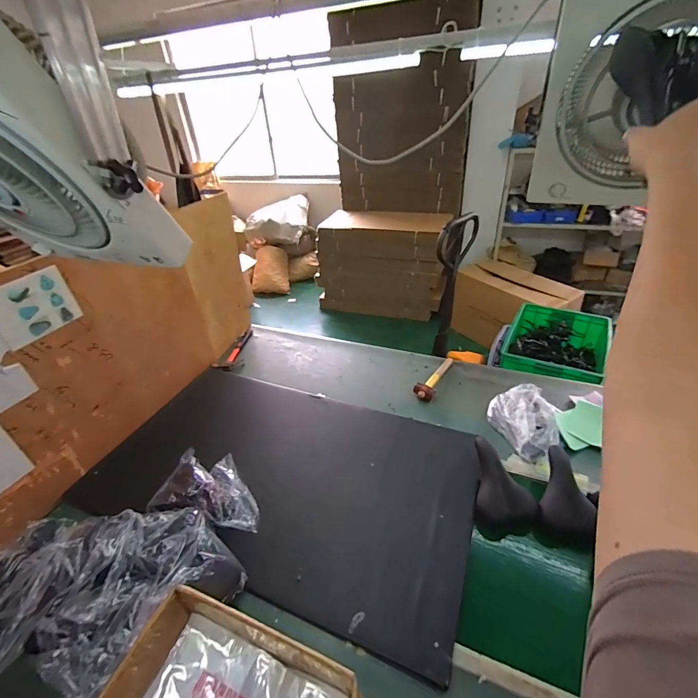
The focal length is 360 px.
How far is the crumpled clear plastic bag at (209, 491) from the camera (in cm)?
109.0
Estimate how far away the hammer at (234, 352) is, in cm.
175.4
